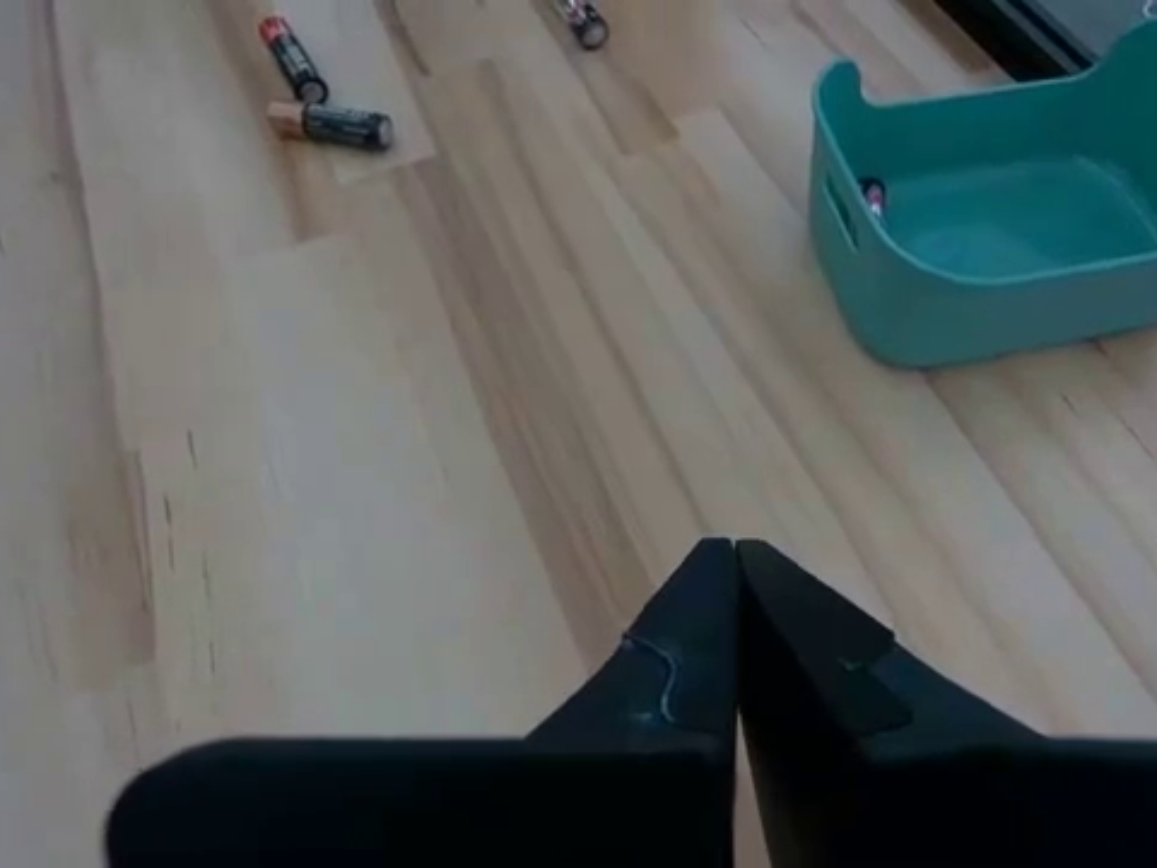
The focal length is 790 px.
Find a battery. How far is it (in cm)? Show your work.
Position in the image: (336, 124)
Edge pixels: (269, 116), (391, 133)
Apparent size = √((391 − 269)² + (133 − 116)²) = 123 px
Physical size ≈ 5.1 cm
Distance = focal length × physical size / apparent size = 790 × 5.1 / 123 = 32.8 cm
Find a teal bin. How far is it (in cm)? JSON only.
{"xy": [1095, 191], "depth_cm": 30.8}
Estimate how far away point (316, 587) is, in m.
0.23
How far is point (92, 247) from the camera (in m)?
0.29
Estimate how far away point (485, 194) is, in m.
0.31
